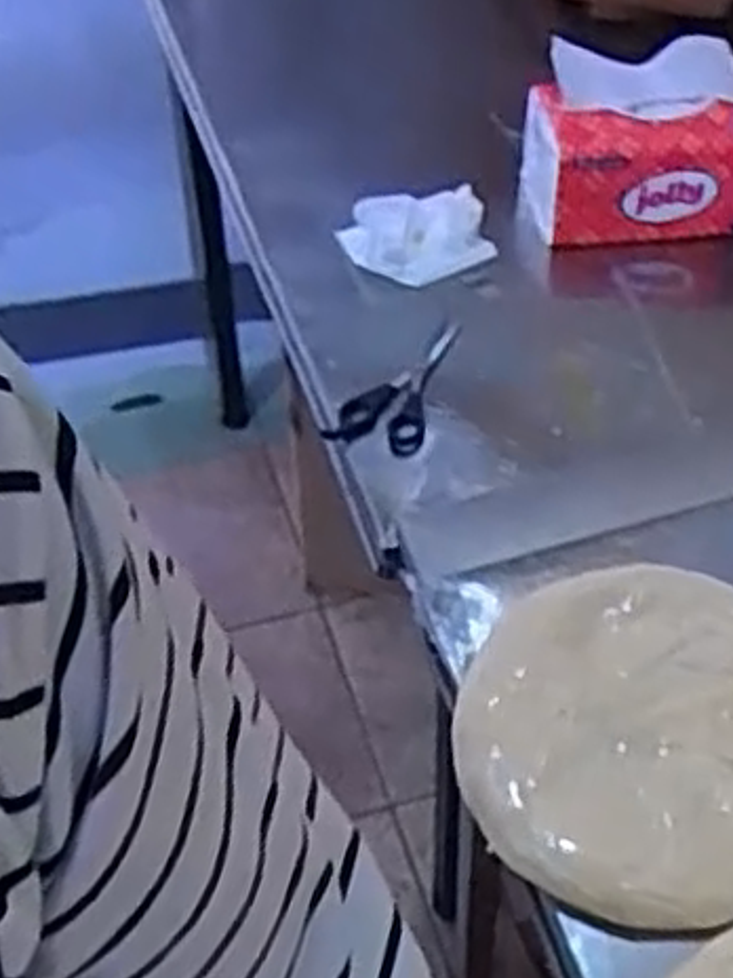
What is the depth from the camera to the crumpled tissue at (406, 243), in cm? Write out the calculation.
Edge pixels: (335, 238), (484, 217)
Actual span across the view ≈ 12.1 cm
Span in the image = √((484 - 335)² + (238 - 217)²) = 150 px
Focal length ≈ 1340 px
Depth = focal length × actual span / span in the image = 1340 × 12.1 / 150 = 108.1 cm
